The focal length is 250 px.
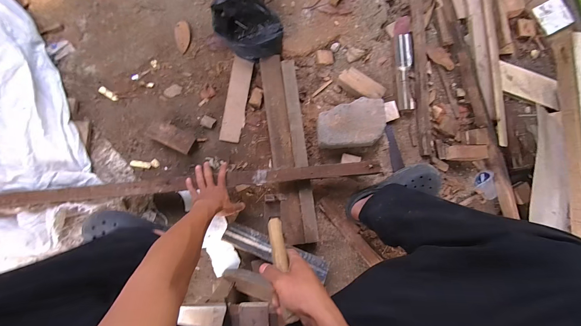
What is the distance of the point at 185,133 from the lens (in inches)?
28.11

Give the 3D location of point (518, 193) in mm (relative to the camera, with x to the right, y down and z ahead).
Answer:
(698, 93, 755)

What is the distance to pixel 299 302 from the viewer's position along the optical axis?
323 mm

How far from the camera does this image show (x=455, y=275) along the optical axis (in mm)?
338

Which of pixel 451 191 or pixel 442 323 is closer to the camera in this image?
pixel 442 323

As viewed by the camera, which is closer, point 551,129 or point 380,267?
point 380,267

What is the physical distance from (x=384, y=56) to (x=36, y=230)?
1122mm

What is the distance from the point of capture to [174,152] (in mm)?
742

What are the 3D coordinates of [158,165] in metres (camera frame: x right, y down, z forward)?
(-0.393, 0.006, 0.734)

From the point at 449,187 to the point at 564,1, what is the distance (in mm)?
703

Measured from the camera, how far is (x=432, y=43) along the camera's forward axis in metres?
0.82

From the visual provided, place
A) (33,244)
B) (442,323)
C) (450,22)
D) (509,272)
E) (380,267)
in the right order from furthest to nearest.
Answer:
1. (450,22)
2. (33,244)
3. (380,267)
4. (442,323)
5. (509,272)

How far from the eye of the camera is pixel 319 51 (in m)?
0.78

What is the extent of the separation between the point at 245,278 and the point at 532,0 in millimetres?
1220

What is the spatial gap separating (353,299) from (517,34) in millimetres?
993

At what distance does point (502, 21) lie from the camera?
2.517 ft

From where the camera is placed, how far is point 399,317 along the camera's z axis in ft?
1.22

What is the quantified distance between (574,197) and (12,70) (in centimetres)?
146.9

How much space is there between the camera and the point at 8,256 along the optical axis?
26.52 inches

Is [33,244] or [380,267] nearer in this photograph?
[380,267]

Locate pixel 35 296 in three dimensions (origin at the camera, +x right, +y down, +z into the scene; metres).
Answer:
(-0.345, 0.180, 0.334)

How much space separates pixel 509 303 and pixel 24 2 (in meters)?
1.31

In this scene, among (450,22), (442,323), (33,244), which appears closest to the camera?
(442,323)
